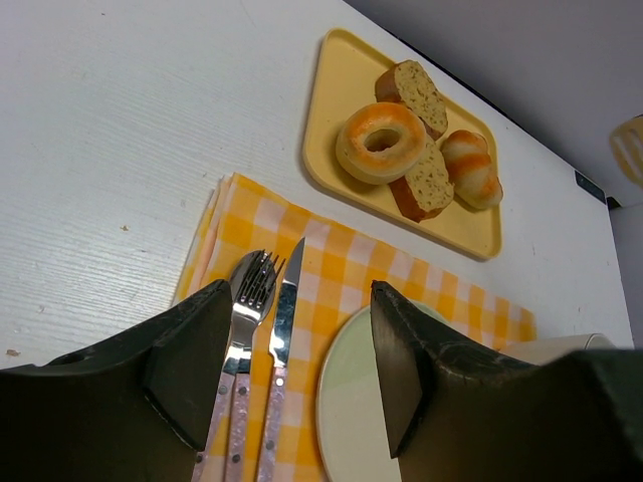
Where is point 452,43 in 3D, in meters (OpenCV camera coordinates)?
(0.208, -0.302, 0.586)

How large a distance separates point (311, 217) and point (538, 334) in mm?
375

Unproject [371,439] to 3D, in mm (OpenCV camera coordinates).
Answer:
(51, 172, 346)

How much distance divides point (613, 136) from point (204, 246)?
726 mm

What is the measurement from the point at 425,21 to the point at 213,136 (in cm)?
39.3

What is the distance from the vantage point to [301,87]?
0.431m

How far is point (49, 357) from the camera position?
249 millimetres

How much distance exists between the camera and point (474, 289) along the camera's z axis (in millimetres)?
468

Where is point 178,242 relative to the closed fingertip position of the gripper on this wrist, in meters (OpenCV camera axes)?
(-0.102, -0.019, 0.164)

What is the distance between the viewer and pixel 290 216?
0.363 m

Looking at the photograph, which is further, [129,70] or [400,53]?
[400,53]

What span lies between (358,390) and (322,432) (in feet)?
0.177

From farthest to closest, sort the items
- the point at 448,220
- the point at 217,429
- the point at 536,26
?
the point at 536,26 > the point at 448,220 > the point at 217,429

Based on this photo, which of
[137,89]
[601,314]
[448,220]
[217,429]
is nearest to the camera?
[217,429]

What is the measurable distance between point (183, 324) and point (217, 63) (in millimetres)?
351

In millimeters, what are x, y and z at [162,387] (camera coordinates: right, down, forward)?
(-32, 30, 82)

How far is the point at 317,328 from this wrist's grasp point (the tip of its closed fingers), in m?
0.212

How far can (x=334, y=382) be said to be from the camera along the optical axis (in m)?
0.343

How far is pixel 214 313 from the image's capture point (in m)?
0.123

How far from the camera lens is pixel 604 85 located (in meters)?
0.593

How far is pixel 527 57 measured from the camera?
1.903 feet

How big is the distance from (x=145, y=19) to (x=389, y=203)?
30.0 centimetres

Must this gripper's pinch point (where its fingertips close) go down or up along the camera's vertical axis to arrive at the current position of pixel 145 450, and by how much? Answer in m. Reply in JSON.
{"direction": "down", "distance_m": 0.023}

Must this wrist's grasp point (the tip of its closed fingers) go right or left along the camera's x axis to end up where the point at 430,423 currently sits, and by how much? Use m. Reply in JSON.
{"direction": "right", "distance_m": 0.027}

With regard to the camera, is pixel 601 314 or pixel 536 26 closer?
pixel 536 26

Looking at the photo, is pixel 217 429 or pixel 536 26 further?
pixel 536 26

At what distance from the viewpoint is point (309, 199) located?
1.292 feet
